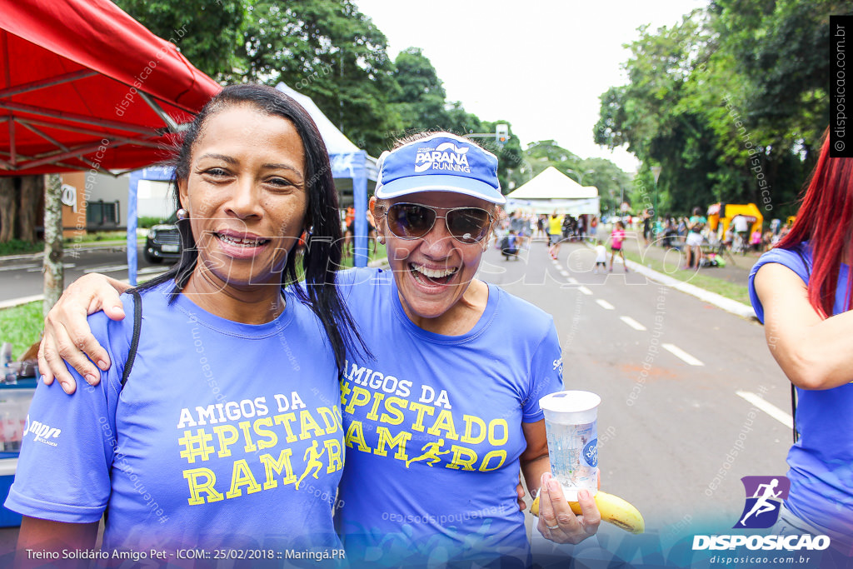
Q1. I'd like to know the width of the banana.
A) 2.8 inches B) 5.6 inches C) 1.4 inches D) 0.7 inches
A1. C) 1.4 inches

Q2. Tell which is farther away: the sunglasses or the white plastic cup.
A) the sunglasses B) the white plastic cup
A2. A) the sunglasses

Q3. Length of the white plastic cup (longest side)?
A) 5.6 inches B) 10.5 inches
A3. A) 5.6 inches

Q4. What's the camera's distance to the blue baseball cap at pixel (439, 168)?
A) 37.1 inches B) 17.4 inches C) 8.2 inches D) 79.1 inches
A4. A) 37.1 inches

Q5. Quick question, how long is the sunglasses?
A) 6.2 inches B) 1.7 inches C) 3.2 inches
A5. A) 6.2 inches

